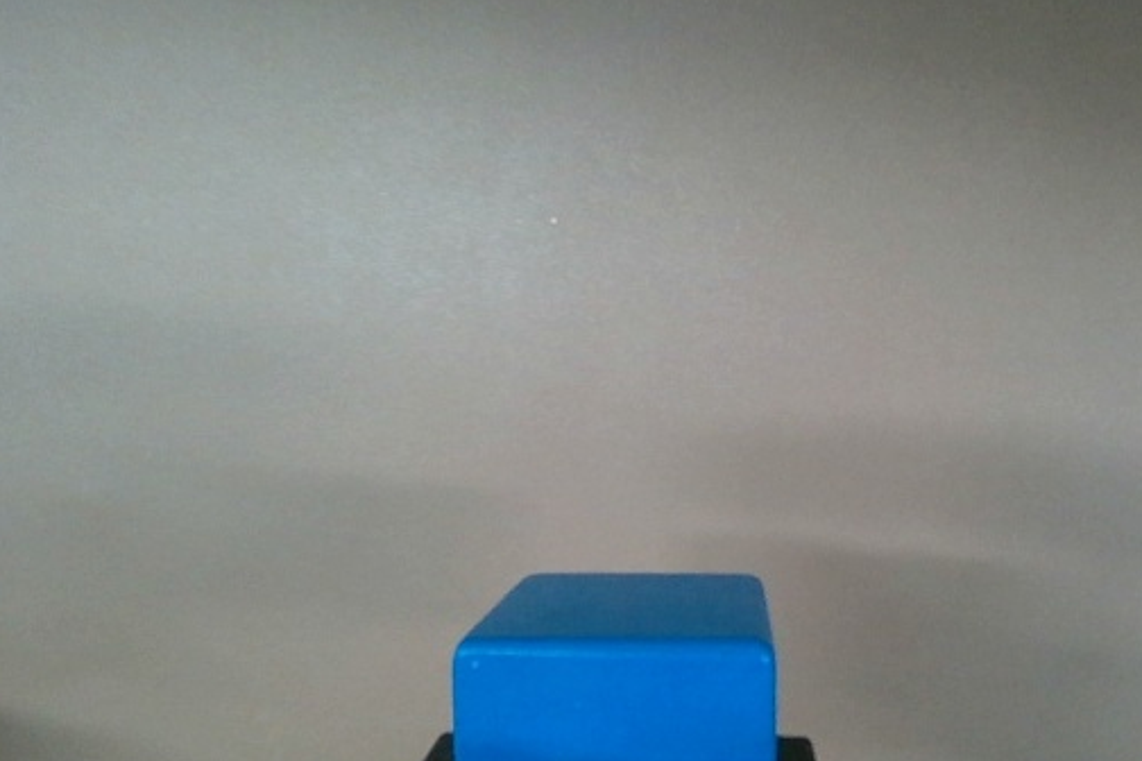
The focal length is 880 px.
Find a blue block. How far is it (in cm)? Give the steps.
Pixel: (615, 694)
Edge pixels: (456, 758), (776, 758)
Apparent size = 776 - 456 = 320 px
Real size ~ 5.0 cm
Distance = focal length * real size / apparent size = 880 * 5.0 / 320 = 13.8 cm
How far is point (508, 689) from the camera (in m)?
0.135
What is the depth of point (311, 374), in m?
0.319
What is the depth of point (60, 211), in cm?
31.7
